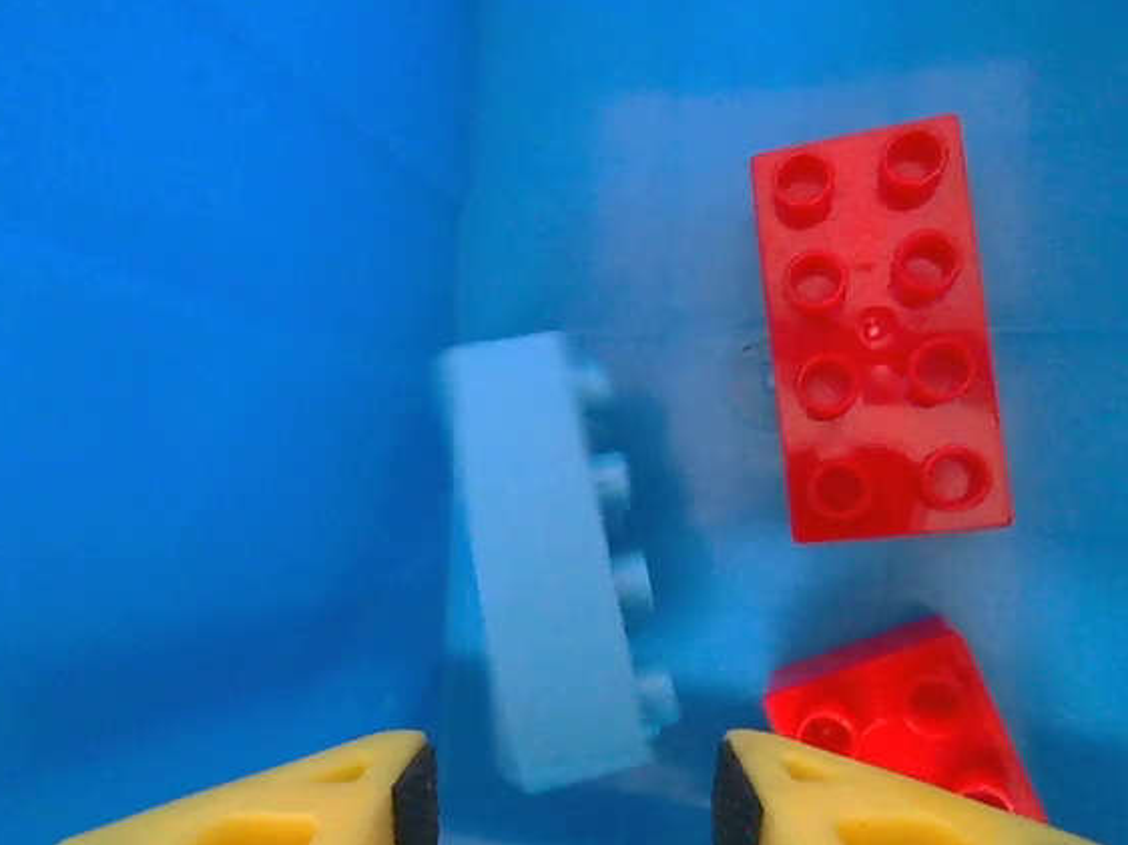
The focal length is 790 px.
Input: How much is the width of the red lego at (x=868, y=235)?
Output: 3.1cm
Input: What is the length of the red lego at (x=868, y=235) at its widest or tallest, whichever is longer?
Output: 6.2cm
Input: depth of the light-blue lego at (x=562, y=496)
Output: 11.2cm
